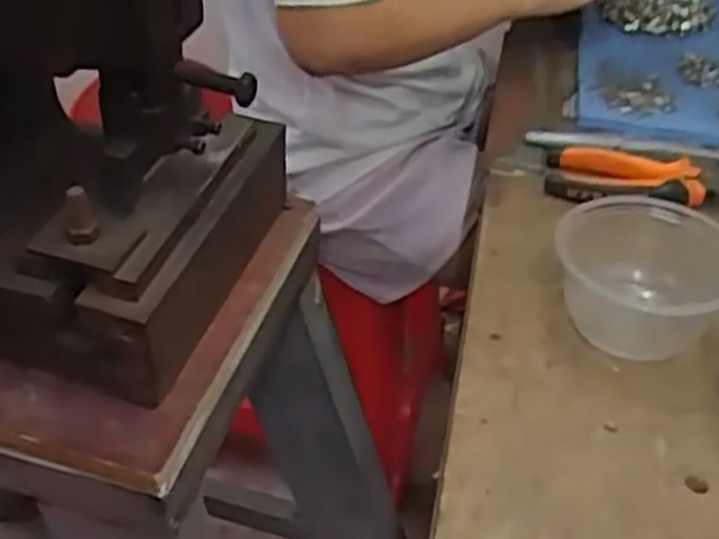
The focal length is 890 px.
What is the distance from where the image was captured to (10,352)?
0.581m

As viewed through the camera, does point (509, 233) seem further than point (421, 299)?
No

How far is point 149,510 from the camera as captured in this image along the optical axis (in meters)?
0.558

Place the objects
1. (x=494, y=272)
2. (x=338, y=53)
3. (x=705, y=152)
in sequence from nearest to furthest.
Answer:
(x=494, y=272) < (x=705, y=152) < (x=338, y=53)

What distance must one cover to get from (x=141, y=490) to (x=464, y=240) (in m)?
0.492

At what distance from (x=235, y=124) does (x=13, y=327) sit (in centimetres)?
22.6

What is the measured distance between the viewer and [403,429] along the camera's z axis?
4.289ft

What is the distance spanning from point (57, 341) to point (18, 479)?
97 mm

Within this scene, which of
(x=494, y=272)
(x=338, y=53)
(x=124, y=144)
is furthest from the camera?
(x=338, y=53)

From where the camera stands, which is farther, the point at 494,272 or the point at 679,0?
the point at 679,0

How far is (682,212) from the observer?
58.8cm

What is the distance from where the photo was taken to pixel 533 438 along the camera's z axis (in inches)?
20.13

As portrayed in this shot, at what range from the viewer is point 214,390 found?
0.586m

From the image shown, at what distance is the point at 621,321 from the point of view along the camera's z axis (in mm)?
575

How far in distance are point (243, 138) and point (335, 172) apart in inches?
12.78

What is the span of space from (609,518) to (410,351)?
0.790m

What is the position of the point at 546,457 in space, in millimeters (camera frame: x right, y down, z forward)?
(105, 105, 501)

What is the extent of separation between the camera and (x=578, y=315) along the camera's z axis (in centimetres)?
58.1

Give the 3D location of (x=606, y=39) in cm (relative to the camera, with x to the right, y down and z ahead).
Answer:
(24.4, -22.7, 88.3)

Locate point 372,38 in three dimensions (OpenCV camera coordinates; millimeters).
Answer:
(12, -206, 796)

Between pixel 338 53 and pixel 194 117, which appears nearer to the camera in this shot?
pixel 194 117

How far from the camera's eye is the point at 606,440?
518mm

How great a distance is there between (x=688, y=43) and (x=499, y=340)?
506 millimetres
